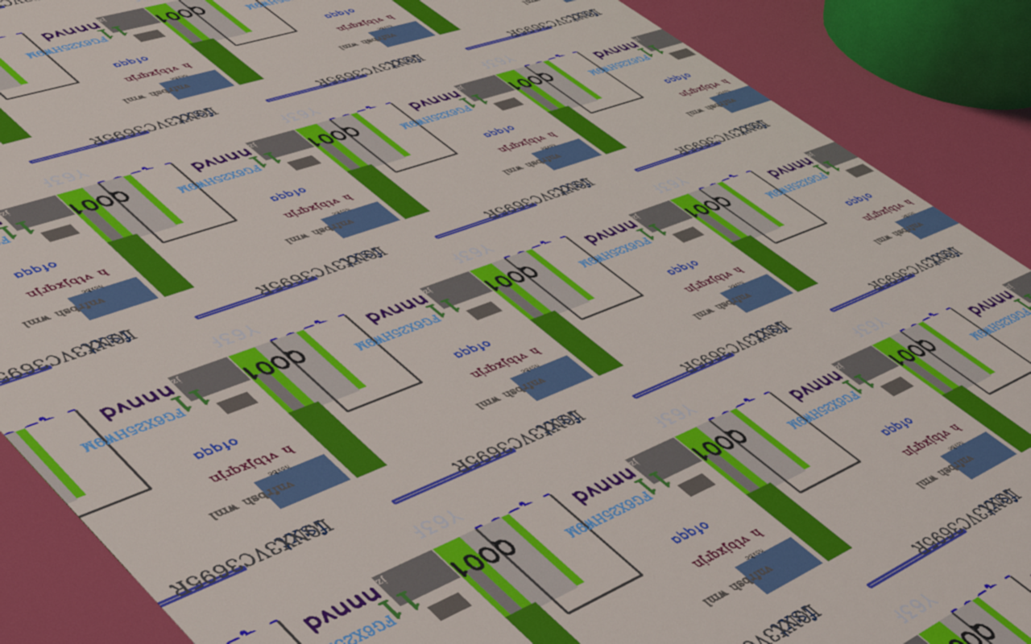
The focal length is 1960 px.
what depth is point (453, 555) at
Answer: Approximately 12 in
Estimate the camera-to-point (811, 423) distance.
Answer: Approximately 14 in
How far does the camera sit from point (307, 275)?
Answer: Approximately 14 in
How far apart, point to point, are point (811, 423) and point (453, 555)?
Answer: Approximately 3 in
